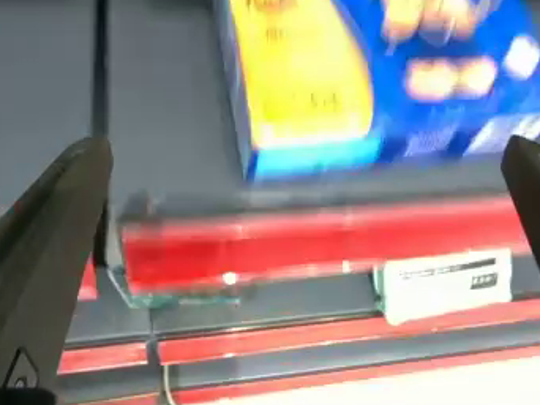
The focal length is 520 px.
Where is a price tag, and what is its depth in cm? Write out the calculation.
Pixel: (442, 285)
Endpoints: (376, 295), (512, 276)
Span in pixels = √((512 − 376)² + (295 − 276)²) = 137 px
Real span ≈ 18.3 cm
Distance = focal length × real span / span in pixels = 520 × 18.3 / 137 = 69.5 cm
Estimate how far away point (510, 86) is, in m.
0.254
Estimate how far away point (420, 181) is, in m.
0.278
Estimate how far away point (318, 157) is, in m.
0.247
